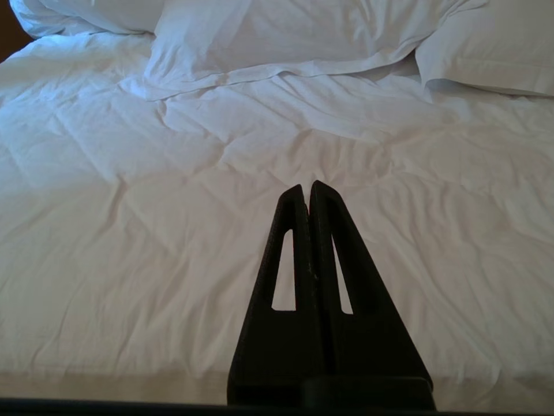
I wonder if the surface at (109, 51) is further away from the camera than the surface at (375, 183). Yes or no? yes
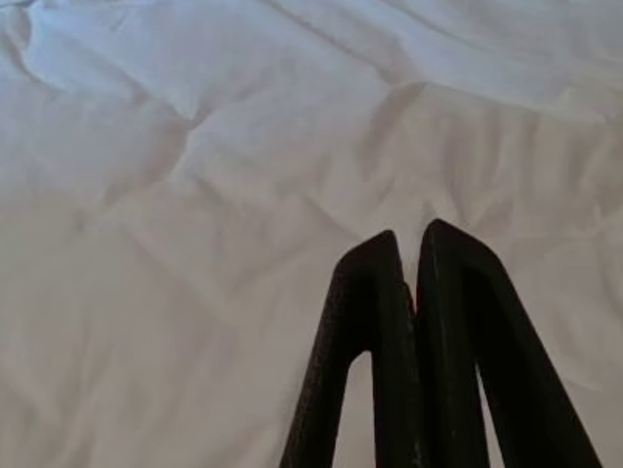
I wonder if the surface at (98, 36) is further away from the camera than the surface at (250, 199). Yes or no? yes
